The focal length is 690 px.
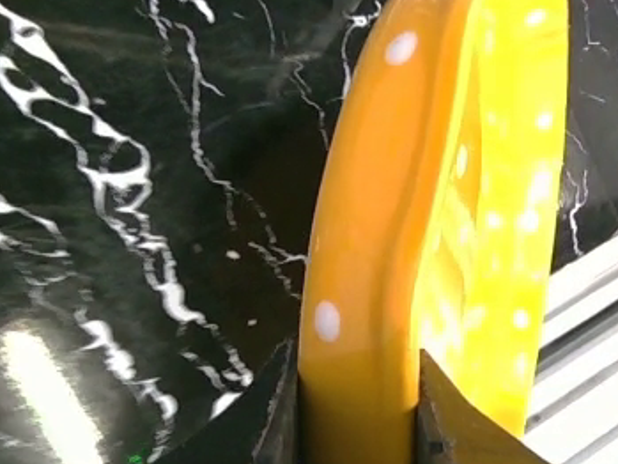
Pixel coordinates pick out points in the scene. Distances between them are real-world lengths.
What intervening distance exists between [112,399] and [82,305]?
1.61 inches

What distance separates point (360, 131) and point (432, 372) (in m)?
0.045

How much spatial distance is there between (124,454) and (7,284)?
84 mm

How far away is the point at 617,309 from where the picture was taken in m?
0.337

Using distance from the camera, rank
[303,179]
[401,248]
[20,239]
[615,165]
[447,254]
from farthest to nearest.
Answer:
1. [615,165]
2. [303,179]
3. [20,239]
4. [447,254]
5. [401,248]

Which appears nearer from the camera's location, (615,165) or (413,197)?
(413,197)

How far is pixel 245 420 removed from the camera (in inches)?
3.78

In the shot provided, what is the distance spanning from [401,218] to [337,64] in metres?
0.214

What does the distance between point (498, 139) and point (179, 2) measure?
0.167 metres

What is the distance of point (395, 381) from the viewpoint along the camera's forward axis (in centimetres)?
11.0

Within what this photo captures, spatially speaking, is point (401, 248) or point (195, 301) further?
point (195, 301)

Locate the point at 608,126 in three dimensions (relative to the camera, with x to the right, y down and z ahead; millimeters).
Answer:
(151, -53, 339)

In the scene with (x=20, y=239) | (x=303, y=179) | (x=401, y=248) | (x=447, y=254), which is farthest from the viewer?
(x=303, y=179)

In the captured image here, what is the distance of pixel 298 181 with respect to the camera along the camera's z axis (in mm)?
309

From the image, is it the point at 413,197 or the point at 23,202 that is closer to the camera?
the point at 413,197

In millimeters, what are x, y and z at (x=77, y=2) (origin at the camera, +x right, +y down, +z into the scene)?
(-94, -93, 296)

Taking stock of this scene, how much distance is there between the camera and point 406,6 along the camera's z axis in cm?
13.6

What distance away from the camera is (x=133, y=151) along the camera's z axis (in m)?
0.297

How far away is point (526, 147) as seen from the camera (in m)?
0.205

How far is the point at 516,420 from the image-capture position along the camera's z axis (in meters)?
0.206

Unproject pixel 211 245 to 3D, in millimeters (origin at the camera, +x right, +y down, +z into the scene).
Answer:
(-41, 6, 301)

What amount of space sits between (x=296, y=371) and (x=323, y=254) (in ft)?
0.070

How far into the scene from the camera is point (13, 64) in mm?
290
